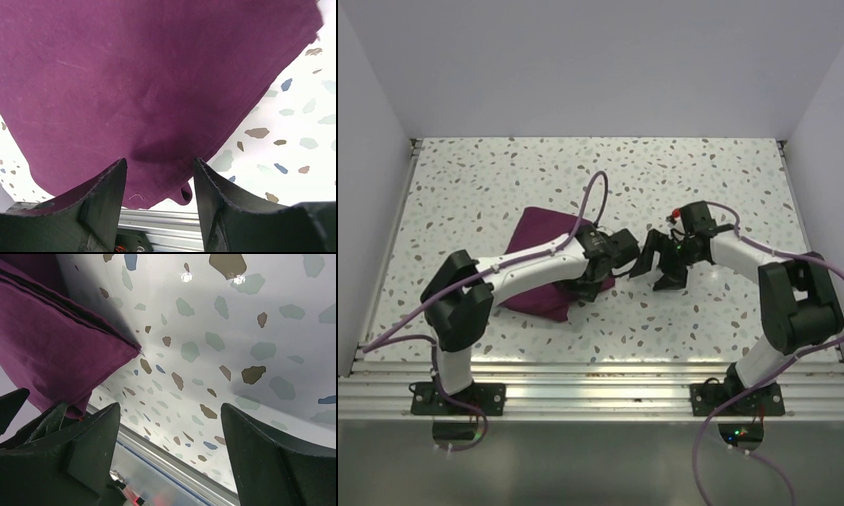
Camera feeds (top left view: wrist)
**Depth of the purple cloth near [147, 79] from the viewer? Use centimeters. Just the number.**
12.9

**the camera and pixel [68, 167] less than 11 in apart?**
yes

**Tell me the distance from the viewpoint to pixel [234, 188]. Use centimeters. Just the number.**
9.1

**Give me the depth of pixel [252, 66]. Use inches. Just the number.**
5.4

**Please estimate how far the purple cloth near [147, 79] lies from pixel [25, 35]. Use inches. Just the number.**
3.6

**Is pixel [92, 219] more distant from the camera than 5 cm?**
yes

